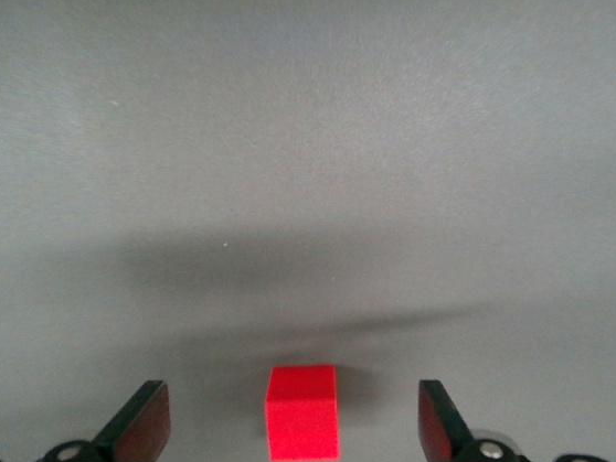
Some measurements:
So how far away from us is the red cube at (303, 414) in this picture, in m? Looks like 0.200 m.
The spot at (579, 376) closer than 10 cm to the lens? no
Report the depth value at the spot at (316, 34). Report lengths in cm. The spot at (316, 34) sits about 20.7 cm away.
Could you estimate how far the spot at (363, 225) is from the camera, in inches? Maybe 8.8 in.
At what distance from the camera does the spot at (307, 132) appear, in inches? About 8.5 in.
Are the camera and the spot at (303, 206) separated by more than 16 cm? yes
